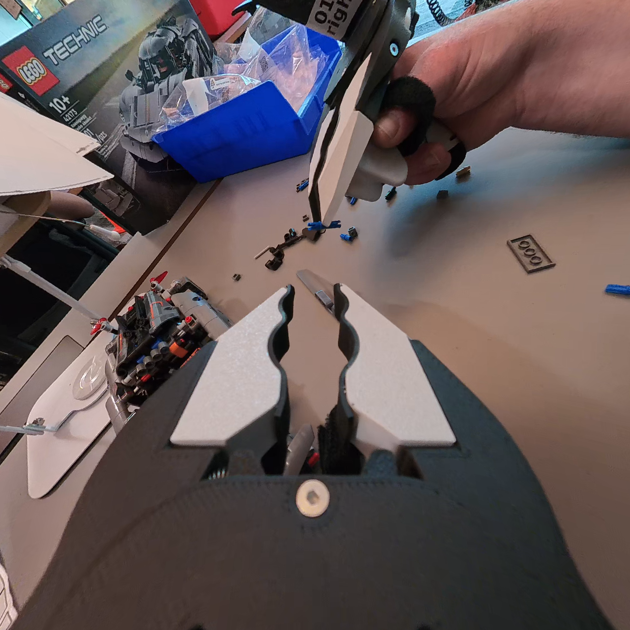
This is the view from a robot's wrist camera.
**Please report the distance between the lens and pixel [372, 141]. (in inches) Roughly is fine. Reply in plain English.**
Maybe 7 inches.

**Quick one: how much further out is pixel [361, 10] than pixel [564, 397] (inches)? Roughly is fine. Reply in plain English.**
I'd say 2 inches.

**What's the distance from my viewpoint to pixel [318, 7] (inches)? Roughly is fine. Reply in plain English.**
Roughly 7 inches.

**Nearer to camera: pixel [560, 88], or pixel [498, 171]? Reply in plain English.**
Pixel [560, 88] is the nearer one.

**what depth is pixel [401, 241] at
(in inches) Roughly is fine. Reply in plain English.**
Roughly 10 inches.

